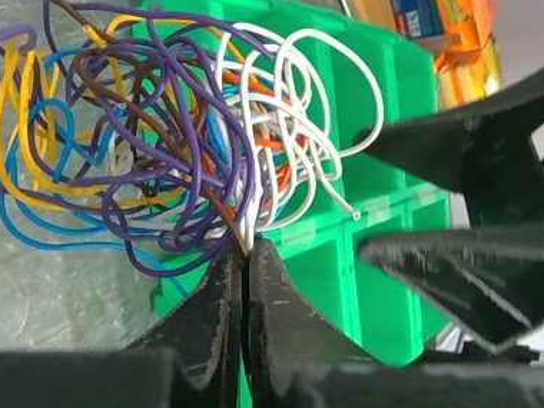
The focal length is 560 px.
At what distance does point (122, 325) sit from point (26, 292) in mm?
69

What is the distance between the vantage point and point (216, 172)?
0.508 feet

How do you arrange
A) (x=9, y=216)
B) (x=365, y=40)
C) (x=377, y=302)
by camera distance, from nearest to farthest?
(x=9, y=216), (x=365, y=40), (x=377, y=302)

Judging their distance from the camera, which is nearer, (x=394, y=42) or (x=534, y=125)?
(x=534, y=125)

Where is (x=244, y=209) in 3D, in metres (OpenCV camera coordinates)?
(-0.007, 0.001, 0.148)

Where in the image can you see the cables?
(162, 135)

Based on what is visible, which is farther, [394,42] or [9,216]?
[394,42]

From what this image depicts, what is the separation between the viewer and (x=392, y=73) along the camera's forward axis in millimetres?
501

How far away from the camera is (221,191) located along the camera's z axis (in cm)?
15.2

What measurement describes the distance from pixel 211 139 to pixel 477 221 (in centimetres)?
20.7

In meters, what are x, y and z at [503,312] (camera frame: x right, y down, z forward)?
(0.102, 0.048, 0.254)

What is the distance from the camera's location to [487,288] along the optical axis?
0.248 m

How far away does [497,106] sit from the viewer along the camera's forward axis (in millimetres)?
287

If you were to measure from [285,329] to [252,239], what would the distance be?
5.6cm

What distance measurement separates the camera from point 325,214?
15.37 inches

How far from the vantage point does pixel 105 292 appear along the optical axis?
33.3 cm

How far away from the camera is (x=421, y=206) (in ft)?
1.776

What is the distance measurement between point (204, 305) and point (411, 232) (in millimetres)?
165
